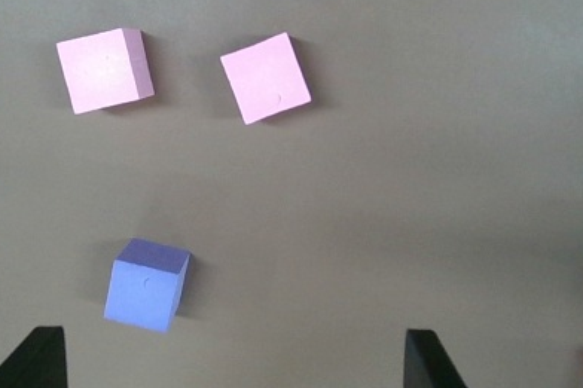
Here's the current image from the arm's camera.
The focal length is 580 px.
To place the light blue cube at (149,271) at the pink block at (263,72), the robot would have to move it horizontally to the right in the image.
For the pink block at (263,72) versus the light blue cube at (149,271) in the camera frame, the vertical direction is up.
